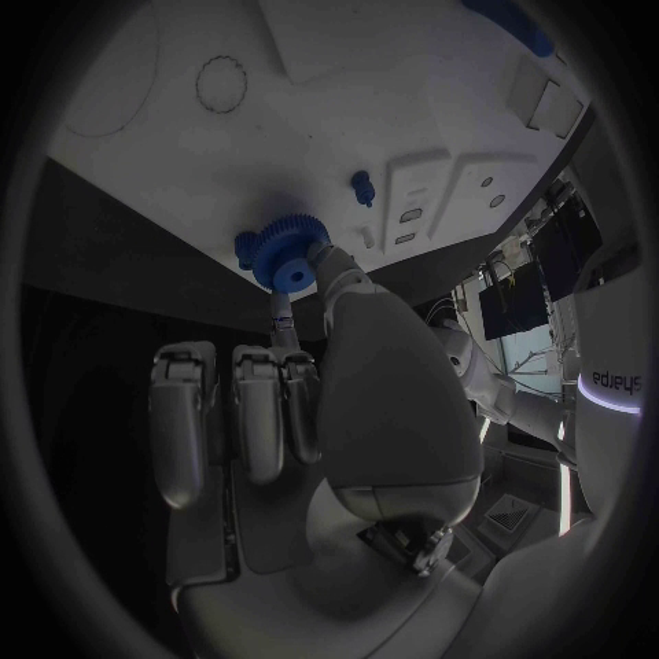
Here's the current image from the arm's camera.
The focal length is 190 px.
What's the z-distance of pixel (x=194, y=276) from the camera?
0.162 metres.

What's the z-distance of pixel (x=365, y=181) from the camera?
0.112 metres.

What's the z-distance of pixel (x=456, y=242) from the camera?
0.236 metres.

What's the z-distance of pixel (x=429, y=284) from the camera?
0.437 metres.

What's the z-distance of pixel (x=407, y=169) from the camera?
0.106 metres.

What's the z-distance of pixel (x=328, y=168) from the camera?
0.104 metres.

